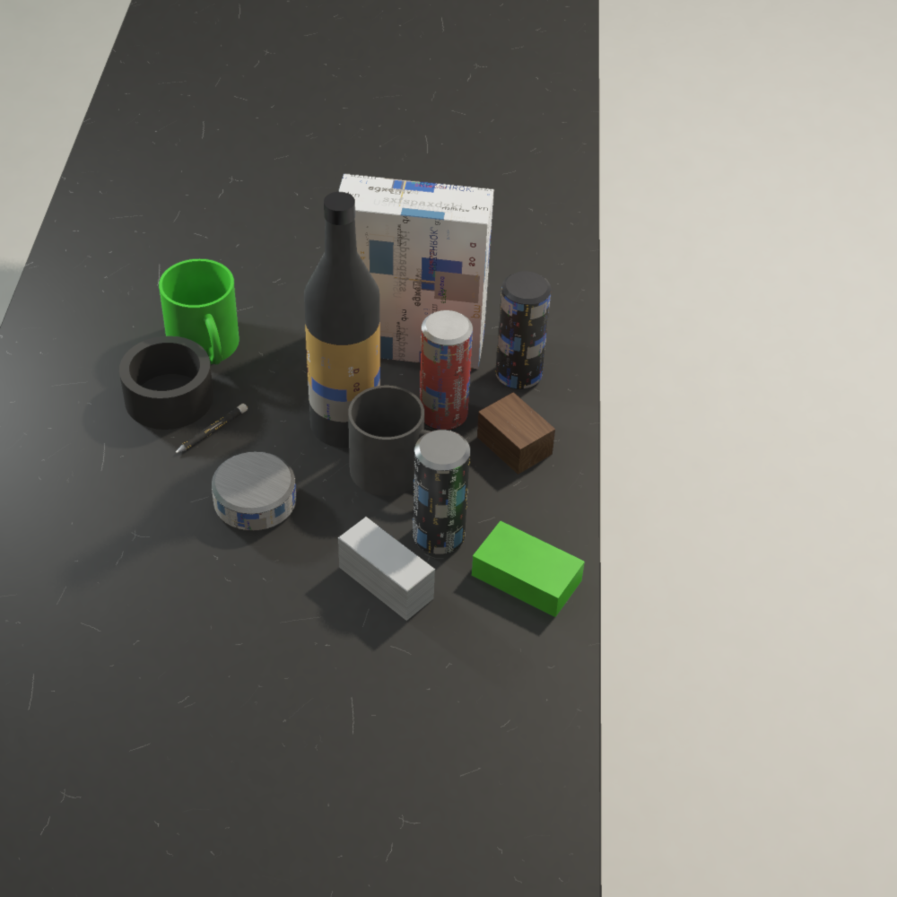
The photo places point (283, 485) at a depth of 5.1 feet.
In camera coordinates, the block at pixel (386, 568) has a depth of 4.8 feet.
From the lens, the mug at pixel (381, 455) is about 5.1 feet away.
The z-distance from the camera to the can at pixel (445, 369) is 5.2 feet.
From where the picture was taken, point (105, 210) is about 6.2 feet away.
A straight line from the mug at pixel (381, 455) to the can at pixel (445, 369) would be 0.4 feet long.
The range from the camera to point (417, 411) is 5.2 feet.
